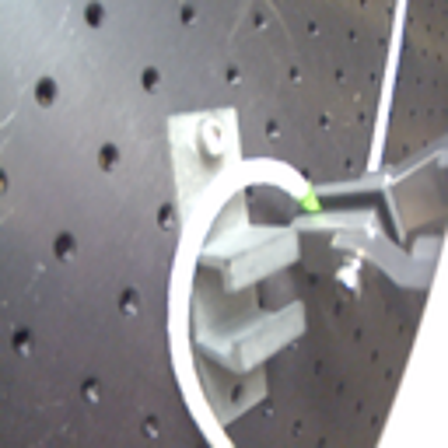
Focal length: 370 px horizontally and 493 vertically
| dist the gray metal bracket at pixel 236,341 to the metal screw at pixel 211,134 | 5.2 centimetres |
